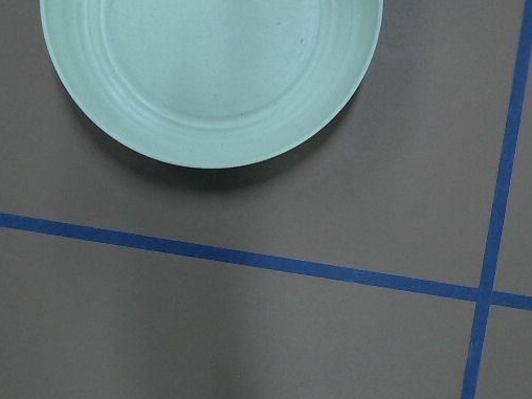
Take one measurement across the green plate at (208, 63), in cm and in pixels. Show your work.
Physical size: about 20.7 cm
Edge pixels: (53, 63), (369, 63)
Size in pixels = 369 - 53 = 316 px
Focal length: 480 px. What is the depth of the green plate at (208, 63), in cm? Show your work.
Depth = focal length * physical size / size in pixels = 480 * 20.7 / 316 = 31.4 cm
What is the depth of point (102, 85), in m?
0.326
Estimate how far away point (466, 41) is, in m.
0.346
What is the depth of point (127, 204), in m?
0.342
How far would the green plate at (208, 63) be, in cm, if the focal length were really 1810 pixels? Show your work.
Depth = focal length * physical size / size in pixels = 1810 * 20.7 / 316 = 118.6 cm
